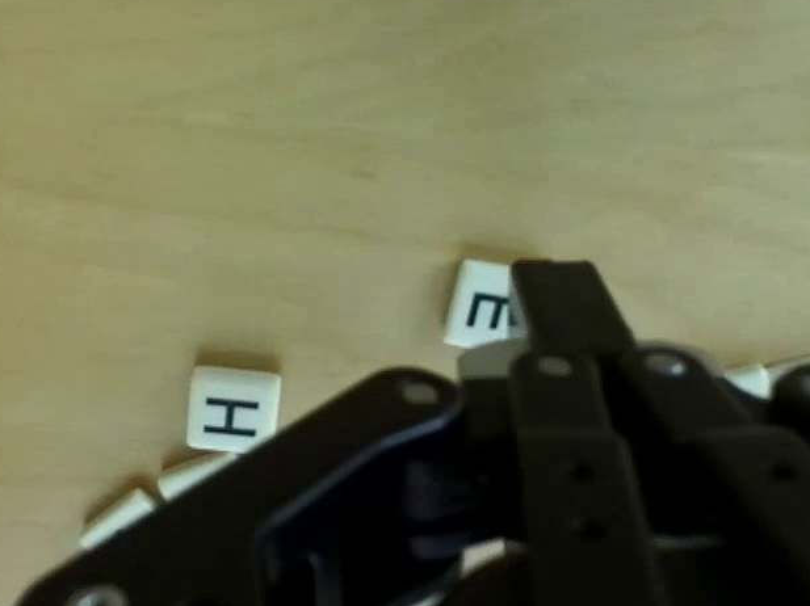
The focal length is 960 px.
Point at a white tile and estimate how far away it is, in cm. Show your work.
Location: (231, 394)
Endpoints: (189, 405), (277, 415)
Size in the image = √((277 - 189)² + (415 - 405)²) = 89 px
Physical size ≈ 1.9 cm
Depth = focal length × physical size / size in the image = 960 × 1.9 / 89 = 20.5 cm
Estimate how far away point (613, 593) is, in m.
0.08
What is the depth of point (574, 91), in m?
0.19
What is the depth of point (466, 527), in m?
0.12
